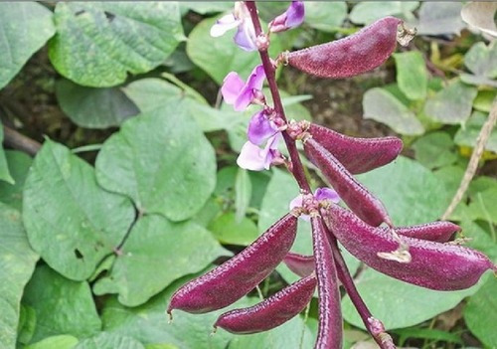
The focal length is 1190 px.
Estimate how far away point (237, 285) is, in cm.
60.5
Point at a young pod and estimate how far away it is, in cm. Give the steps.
Position in the image: (421, 255)
Edge pixels: (326, 223), (479, 276)
Size in pixels = sqrt((479 - 326)^2 + (276 - 223)^2) = 162 px
True size ≈ 7.9 cm
Depth = focal length * true size / size in pixels = 1190 * 7.9 / 162 = 58.0 cm
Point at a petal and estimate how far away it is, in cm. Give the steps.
Position in the image: (260, 128)
Edge pixels: (254, 143), (264, 113)
Size in pixels = sqrt((264 - 254)^2 + (143 - 113)^2) = 32 px
True size ≈ 1.6 cm
Depth = focal length * true size / size in pixels = 1190 * 1.6 / 32 = 59.5 cm
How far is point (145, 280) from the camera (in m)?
0.870
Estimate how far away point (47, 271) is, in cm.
88.8
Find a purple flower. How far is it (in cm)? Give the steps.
Position in the image: (244, 88)
Edge pixels: (225, 100), (264, 76)
Size in pixels = sqrt((264 - 225)^2 + (100 - 76)^2) = 46 px
True size ≈ 2.4 cm
Depth = focal length * true size / size in pixels = 1190 * 2.4 / 46 = 62.1 cm
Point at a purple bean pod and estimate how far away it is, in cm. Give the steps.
Position in the image: (238, 271)
Edge pixels: (169, 313), (296, 228)
Size in pixels = sqrt((296 - 169)^2 + (313 - 228)^2) = 153 px
True size ≈ 7.7 cm
Depth = focal length * true size / size in pixels = 1190 * 7.7 / 153 = 59.9 cm
